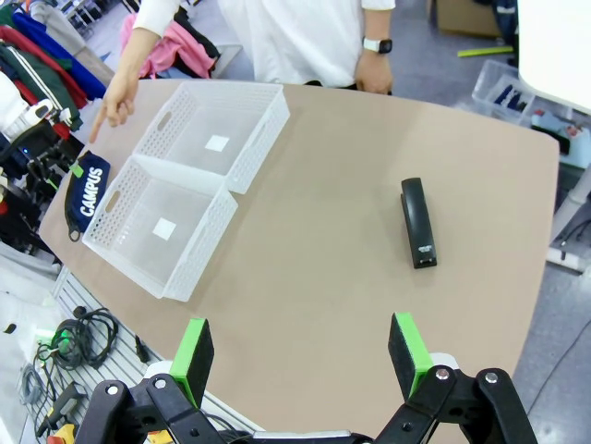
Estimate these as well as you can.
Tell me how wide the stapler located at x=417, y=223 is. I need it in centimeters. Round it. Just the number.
3

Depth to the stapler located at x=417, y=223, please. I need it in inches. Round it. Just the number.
17

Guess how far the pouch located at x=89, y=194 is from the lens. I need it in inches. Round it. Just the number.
28

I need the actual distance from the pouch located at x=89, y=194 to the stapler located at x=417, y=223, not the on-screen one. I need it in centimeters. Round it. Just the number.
74

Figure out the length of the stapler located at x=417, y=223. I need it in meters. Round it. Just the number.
0.12

